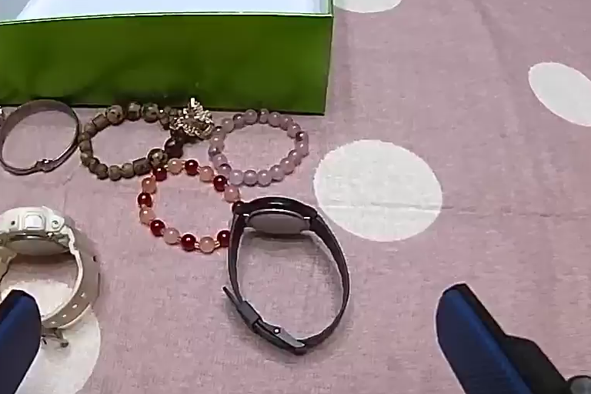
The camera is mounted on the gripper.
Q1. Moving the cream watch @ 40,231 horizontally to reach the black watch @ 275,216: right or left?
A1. right

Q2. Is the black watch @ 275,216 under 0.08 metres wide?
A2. yes

